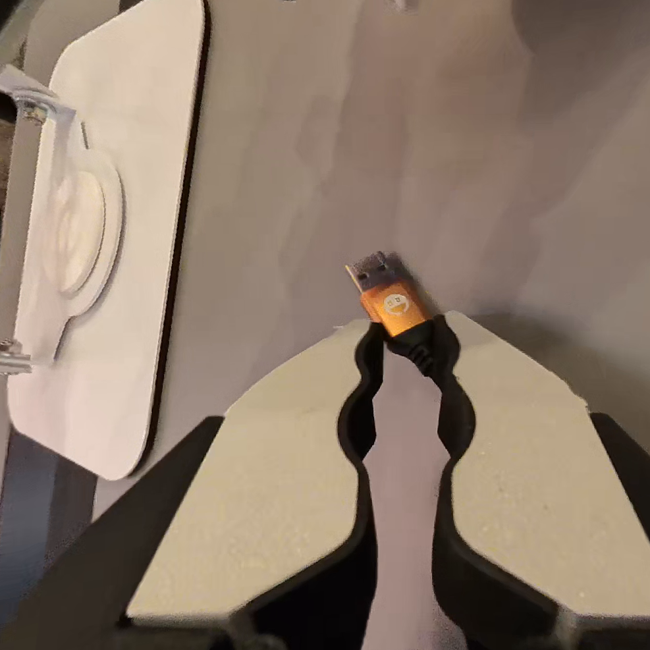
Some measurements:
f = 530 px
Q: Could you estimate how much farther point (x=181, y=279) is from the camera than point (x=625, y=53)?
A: 12.2 cm.
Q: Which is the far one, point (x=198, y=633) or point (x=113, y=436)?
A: Point (x=113, y=436).
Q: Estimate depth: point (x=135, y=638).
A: 6.2 cm.
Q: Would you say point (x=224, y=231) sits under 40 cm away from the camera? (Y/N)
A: Y.
